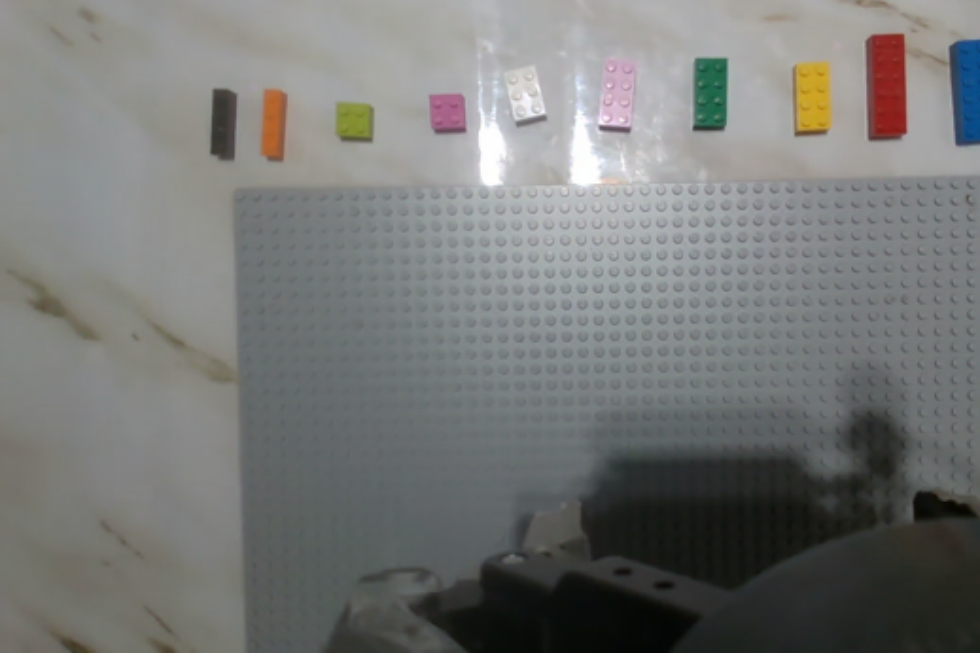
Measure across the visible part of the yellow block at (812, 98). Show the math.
Physical span: about 3.3 cm
Edges: (812, 63), (812, 131)
Span in the image = 131 - 63 = 68 px
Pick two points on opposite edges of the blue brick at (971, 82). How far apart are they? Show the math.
Physical span: about 4.9 cm
Edges: (968, 40), (976, 142)
Span in the image = sqrt((976 - 968)^2 + (142 - 40)^2) = 102 px
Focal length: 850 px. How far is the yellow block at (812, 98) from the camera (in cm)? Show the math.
Distance = focal length * physical span / span in the image = 850 * 3.3 / 68 = 41.2 cm
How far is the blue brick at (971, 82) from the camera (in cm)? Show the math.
Distance = focal length * physical span / span in the image = 850 * 4.9 / 102 = 40.8 cm
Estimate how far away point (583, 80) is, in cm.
42.3
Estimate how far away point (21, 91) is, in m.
0.421
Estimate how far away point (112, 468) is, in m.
0.425
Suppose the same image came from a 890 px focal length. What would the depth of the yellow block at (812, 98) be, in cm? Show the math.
Distance = focal length * physical span / span in the image = 890 * 3.3 / 68 = 43.2 cm
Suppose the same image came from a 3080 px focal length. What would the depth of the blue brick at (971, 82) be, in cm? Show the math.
Distance = focal length * physical span / span in the image = 3080 * 4.9 / 102 = 148.0 cm
